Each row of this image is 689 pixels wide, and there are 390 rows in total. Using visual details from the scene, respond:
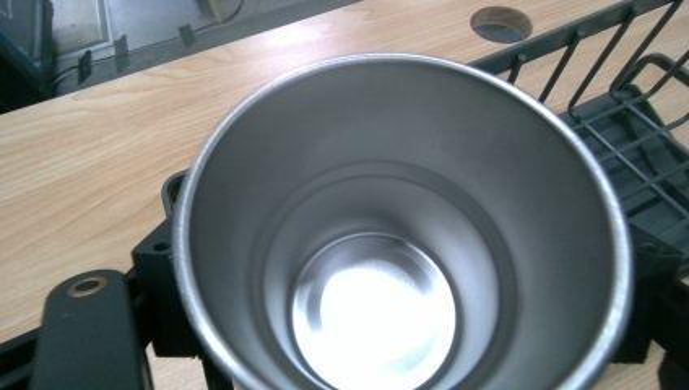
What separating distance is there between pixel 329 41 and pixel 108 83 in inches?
7.12

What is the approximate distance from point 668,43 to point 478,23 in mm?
136

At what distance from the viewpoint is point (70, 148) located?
9.80 inches

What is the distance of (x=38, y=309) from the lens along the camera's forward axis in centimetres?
19.2

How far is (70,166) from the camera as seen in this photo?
24.1 cm

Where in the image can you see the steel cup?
[390, 202]

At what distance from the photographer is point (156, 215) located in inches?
8.54

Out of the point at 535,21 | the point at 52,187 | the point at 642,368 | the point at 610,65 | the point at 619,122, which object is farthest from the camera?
the point at 535,21

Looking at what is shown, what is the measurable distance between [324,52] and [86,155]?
0.189 meters

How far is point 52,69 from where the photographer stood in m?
1.258

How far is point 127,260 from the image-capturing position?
0.203 meters

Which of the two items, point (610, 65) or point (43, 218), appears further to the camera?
point (610, 65)

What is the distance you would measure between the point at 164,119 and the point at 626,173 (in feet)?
0.952

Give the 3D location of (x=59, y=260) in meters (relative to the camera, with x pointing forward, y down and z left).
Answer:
(0.206, 0.039, 0.168)

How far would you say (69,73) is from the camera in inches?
49.10

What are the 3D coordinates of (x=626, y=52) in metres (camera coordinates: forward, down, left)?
(0.260, -0.106, -0.209)

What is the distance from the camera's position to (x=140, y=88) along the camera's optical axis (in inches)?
10.85

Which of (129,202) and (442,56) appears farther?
(442,56)
